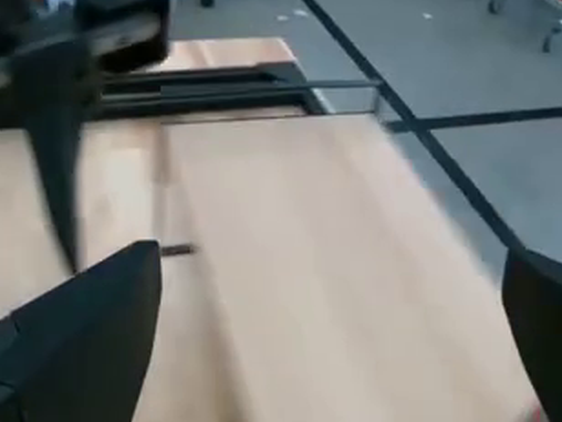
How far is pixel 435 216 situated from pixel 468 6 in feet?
9.995

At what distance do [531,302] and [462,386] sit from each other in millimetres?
275

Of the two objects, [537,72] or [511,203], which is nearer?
[511,203]

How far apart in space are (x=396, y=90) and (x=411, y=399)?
2171 millimetres

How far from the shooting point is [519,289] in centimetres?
10.4

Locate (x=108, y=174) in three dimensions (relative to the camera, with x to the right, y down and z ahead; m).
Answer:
(-0.189, -0.040, 0.647)

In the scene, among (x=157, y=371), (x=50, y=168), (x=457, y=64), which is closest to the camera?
(x=50, y=168)

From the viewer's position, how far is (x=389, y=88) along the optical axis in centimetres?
238.8

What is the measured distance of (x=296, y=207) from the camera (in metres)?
0.439

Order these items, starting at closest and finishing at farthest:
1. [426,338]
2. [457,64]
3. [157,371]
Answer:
1. [426,338]
2. [157,371]
3. [457,64]

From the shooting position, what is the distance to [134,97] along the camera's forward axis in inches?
28.72

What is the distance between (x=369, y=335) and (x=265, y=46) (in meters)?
0.630

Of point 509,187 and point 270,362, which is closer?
point 270,362

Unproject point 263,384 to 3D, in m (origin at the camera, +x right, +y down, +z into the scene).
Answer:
(-0.010, 0.095, 0.333)

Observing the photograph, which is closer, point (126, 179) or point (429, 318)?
point (429, 318)

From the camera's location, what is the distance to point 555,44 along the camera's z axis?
297.2cm

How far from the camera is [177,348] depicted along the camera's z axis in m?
0.509

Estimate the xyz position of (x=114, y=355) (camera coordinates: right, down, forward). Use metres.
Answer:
(-0.023, 0.020, 0.085)

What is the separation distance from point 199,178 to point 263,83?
1.266 feet

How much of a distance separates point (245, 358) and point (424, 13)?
2951mm

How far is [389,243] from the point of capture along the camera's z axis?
428mm

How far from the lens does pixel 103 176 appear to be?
64.3 cm

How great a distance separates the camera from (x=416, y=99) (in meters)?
2.365
